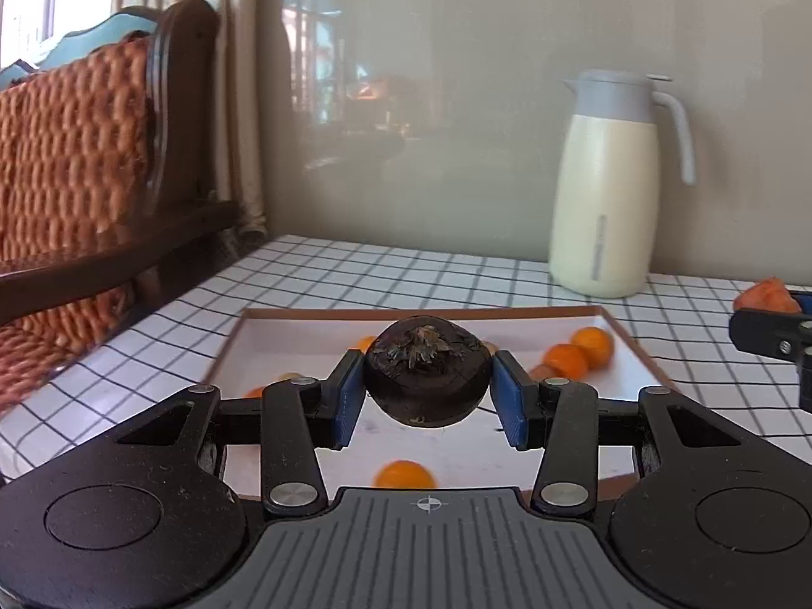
From the camera, how far is the fruit located at (767, 298), in meters? Use a full sentence.
Answer:
Seen from the camera, the fruit located at (767, 298) lies at a depth of 0.160 m.
Is the checked tablecloth located at (368, 268) or is the dark purple mangosteen located at (427, 383) the farther one from the camera? Use a full sentence.
Answer:
Of the checked tablecloth located at (368, 268) and the dark purple mangosteen located at (427, 383), the camera is farther from the checked tablecloth.
Estimate depth: the white tray located at (282, 349). (in meters) Use a full sentence.
Answer:
The z-distance from the camera to the white tray located at (282, 349) is 0.399 m.
